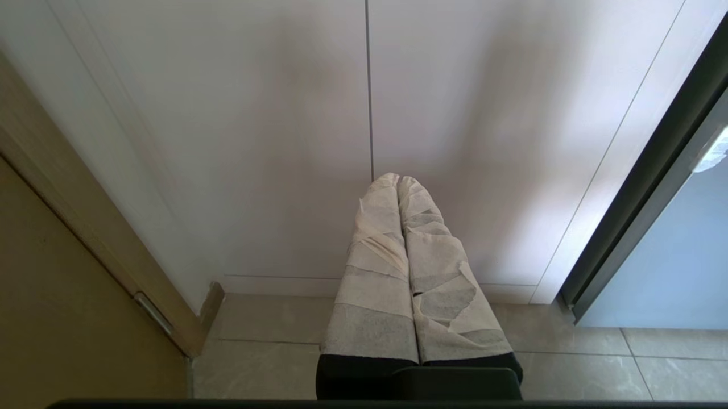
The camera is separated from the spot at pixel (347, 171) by 31.1 in.
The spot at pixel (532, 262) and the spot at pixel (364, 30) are 28.8 in apart.
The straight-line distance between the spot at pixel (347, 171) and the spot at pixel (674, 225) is 26.4 in.
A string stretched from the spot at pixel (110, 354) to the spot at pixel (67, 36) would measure 22.0 in.
